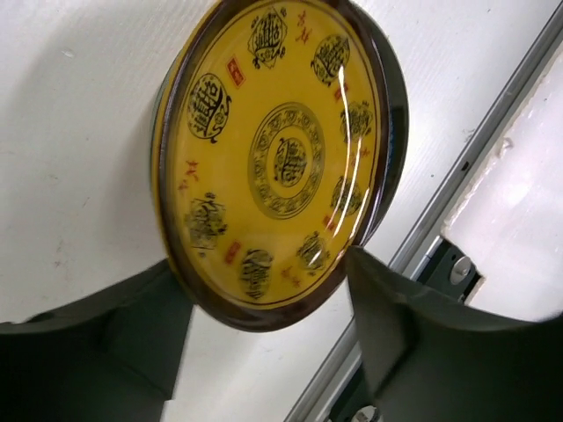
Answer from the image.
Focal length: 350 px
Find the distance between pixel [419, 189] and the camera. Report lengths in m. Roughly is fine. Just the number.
0.27

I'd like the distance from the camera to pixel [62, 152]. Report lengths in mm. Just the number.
141

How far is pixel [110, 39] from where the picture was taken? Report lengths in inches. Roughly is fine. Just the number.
5

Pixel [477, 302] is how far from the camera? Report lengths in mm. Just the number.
388

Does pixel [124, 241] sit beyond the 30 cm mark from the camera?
No.

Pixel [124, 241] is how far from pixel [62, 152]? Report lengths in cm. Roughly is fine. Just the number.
5

